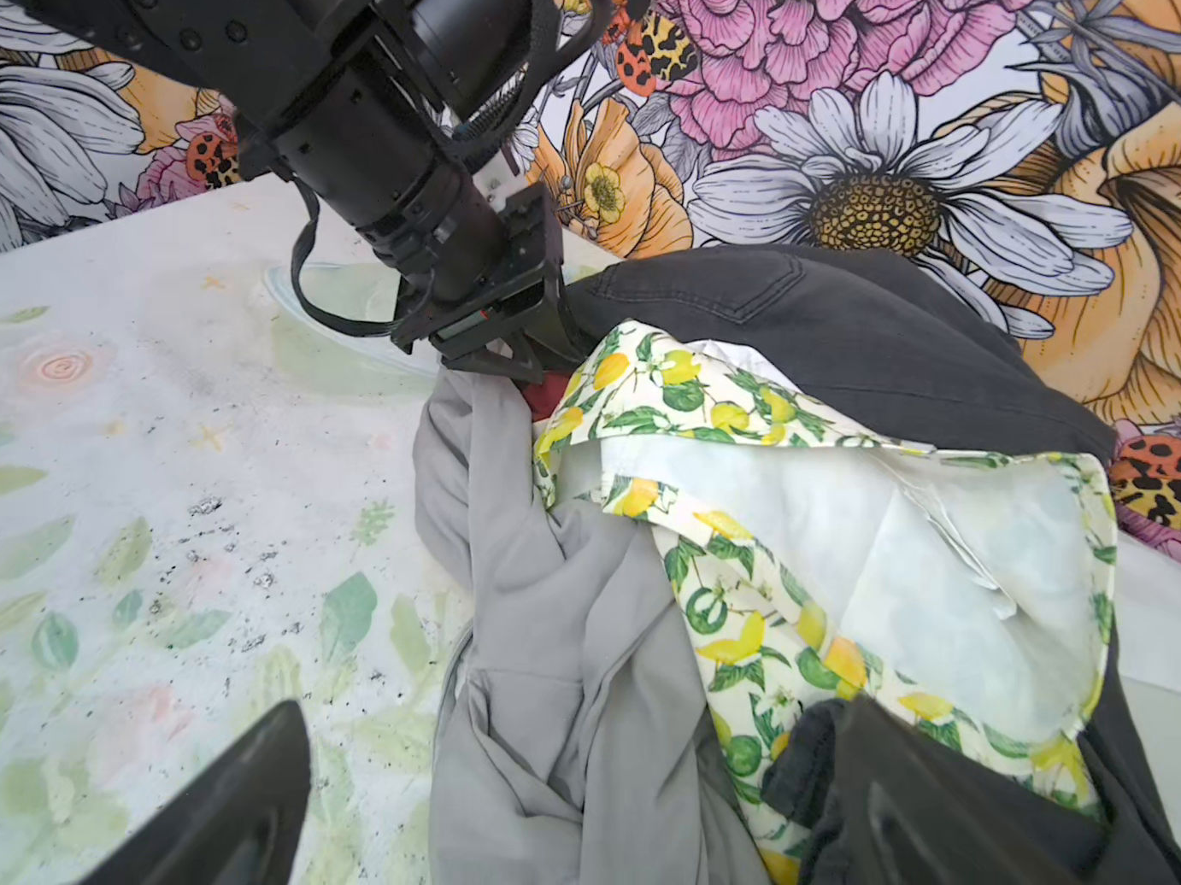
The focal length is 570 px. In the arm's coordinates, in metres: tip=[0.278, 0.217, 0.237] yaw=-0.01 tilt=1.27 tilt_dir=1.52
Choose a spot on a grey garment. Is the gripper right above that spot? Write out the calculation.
Grey garment: pixel (569, 659)
Where the gripper would land: below the picture
Offset right in the picture: about 0.023 m
Offset up in the picture: about 0.088 m
Picture right, in the arm's axes = (cos(yaw), sin(yaw)) = (cos(-0.01), sin(-0.01)) = (1.000, -0.010)
Picture up, in the arm's axes = (-sin(yaw), cos(yaw)) = (0.010, 1.000)
Move = offset right * picture right + offset up * picture up = 0.023 * (1.000, -0.010) + 0.088 * (0.010, 1.000) = (0.024, 0.088) m
Target = tip + move = (0.278, 0.217) + (0.024, 0.088) = (0.302, 0.305) m
Distance to move = sqrt(0.024^2 + 0.088^2) = 0.091 m
Lined up (within 0.02 m)? 0.091 >= 0.02, so no
